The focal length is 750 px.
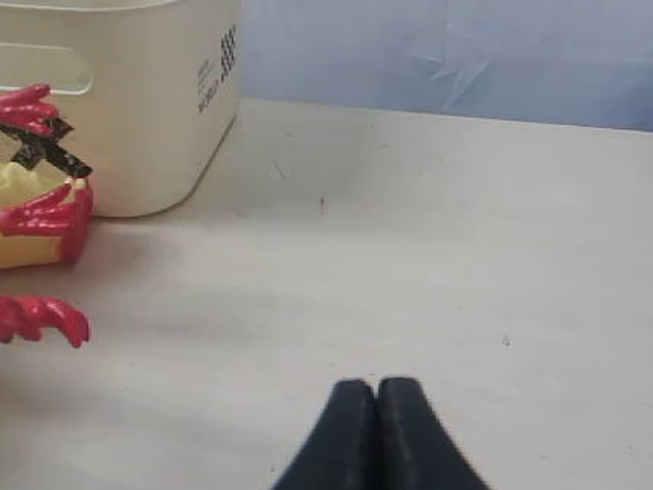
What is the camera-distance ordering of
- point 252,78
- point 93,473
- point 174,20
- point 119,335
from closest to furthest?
1. point 93,473
2. point 119,335
3. point 174,20
4. point 252,78

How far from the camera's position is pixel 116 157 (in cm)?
47.8

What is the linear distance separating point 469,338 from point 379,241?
106mm

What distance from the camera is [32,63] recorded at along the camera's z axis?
0.446 metres

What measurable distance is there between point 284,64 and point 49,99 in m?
0.388

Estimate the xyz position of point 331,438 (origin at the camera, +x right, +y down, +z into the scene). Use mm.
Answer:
(1, 24, 95)

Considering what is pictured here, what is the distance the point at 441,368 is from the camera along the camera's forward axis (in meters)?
0.391

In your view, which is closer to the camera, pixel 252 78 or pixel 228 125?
pixel 228 125

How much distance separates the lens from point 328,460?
0.090 metres

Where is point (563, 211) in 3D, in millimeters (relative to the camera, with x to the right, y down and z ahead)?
(170, -24, 529)

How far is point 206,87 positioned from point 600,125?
436 millimetres

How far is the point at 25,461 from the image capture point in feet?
1.118

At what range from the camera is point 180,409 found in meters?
0.365

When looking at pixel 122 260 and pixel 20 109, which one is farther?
pixel 122 260

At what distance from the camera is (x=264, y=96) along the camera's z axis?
833mm

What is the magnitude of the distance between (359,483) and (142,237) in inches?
16.73

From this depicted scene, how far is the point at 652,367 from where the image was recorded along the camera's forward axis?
1.288ft

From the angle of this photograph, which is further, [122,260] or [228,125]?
[228,125]

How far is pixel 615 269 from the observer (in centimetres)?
46.8

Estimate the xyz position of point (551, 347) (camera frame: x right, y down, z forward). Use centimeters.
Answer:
(12.3, 5.6, 40.5)

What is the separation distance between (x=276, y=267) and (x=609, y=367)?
20.1 cm

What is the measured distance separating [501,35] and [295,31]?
0.212 m

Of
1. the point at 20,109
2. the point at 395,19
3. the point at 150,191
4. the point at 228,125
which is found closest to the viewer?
the point at 20,109
